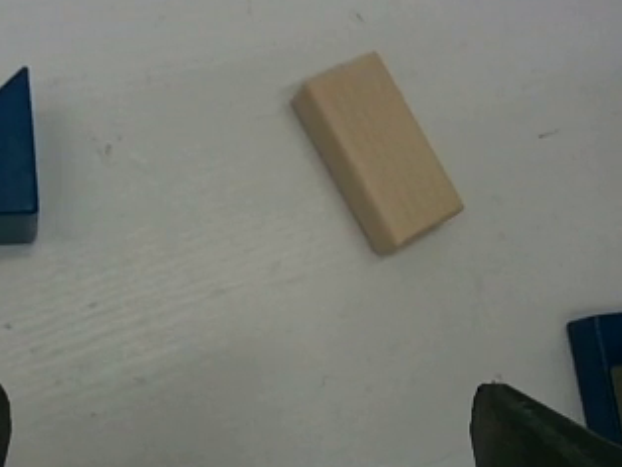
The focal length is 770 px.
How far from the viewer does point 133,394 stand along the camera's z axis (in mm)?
217

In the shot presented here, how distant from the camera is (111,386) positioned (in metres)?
0.216

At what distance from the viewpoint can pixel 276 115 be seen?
0.261m

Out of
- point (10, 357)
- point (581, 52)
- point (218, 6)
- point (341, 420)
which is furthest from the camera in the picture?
point (581, 52)

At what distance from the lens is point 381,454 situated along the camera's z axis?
0.787 feet

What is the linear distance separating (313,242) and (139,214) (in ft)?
0.187

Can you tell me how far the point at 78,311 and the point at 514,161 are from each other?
0.168 m

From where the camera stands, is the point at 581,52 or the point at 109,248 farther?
the point at 581,52

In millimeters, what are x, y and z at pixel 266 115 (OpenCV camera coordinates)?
(-15, -38, 259)

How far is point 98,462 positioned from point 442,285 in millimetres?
128

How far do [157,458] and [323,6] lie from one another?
164 millimetres

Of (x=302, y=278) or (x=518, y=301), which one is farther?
(x=518, y=301)

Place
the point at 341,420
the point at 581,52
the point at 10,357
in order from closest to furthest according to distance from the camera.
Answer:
the point at 10,357 → the point at 341,420 → the point at 581,52

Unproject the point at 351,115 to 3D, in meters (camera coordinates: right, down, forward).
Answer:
(0.012, -0.037, 0.249)

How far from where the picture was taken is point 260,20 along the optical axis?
0.268 meters

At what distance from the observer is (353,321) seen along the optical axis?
0.250 m

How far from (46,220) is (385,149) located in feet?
0.349

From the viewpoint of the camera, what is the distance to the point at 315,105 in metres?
0.248

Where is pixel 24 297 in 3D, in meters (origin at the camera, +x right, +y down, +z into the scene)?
(-0.081, 0.018, 0.214)

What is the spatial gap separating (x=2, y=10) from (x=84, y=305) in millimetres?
94

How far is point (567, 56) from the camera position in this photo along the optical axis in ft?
1.040

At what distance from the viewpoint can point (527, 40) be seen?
0.312m

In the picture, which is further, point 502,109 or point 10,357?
point 502,109
